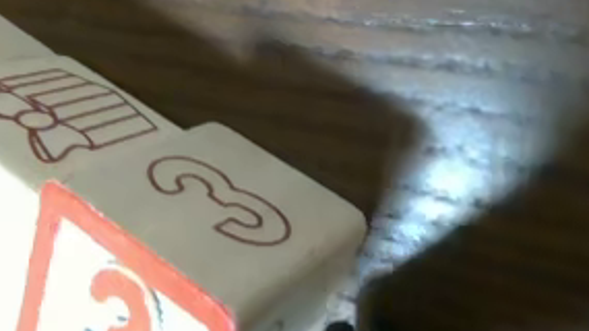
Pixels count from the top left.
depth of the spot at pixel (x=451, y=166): 8 centimeters
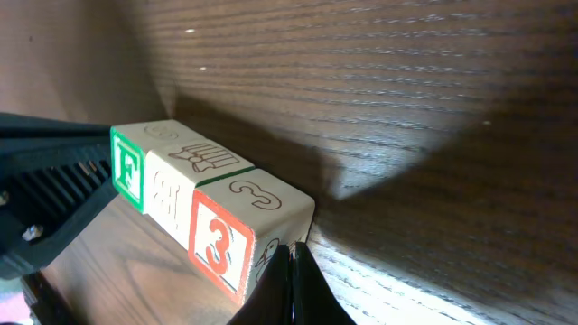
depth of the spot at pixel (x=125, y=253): 22 centimeters
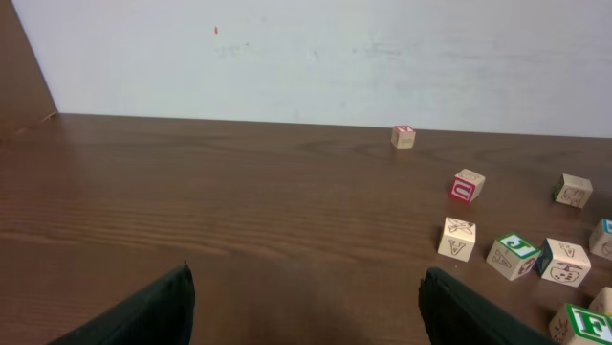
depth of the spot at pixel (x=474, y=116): 58 centimeters
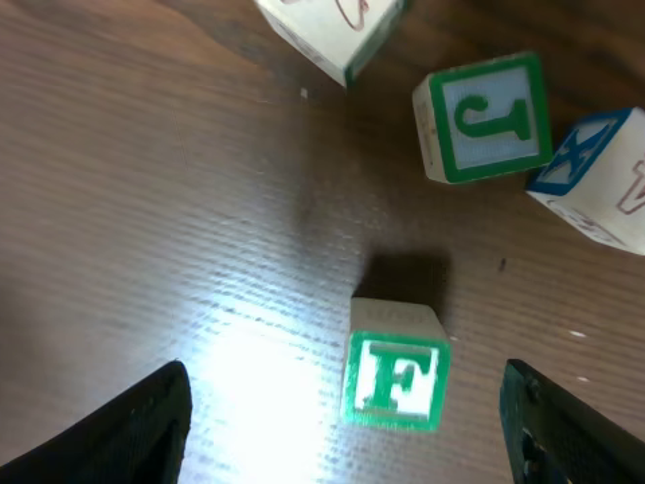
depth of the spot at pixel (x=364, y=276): 16 centimeters
